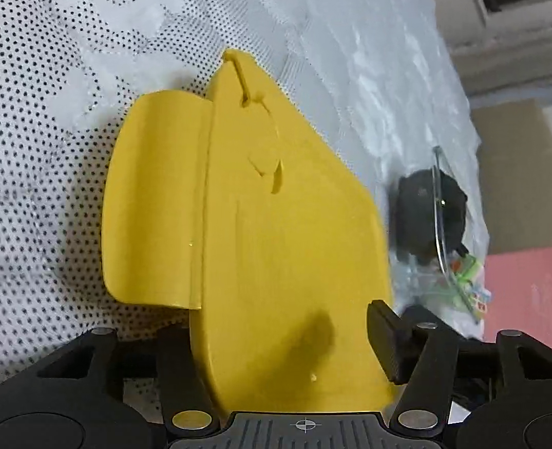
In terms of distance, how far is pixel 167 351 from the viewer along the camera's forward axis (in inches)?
3.55

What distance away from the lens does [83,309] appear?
0.106 m

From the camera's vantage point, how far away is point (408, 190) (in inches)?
13.81

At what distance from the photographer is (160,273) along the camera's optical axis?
9.2 centimetres

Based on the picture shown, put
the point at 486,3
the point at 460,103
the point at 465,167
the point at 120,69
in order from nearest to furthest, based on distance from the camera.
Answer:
the point at 120,69
the point at 465,167
the point at 460,103
the point at 486,3

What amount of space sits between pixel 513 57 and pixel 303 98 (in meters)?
2.149

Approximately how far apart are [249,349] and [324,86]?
22.1cm

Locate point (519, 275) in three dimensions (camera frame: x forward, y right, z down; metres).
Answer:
(0.804, 0.597, 0.130)

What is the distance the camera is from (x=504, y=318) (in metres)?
0.747

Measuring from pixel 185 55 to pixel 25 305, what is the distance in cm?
12.2

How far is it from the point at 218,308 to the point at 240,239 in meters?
0.025

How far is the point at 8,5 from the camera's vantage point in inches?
3.46

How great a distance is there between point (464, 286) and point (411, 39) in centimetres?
50.8

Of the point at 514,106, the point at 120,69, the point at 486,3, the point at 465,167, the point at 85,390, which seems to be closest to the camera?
the point at 85,390

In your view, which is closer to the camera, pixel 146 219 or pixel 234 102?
pixel 146 219

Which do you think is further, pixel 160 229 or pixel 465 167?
pixel 465 167

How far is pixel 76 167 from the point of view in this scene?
111 millimetres

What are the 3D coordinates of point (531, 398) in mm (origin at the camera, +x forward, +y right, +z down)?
(58, 49, 35)

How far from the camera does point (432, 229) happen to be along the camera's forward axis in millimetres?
313

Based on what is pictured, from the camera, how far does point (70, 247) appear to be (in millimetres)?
105

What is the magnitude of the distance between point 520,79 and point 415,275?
7.004 ft

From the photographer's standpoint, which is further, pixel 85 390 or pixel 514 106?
pixel 514 106

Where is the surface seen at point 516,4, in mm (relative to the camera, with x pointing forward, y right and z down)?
(1640, 1374, -1285)
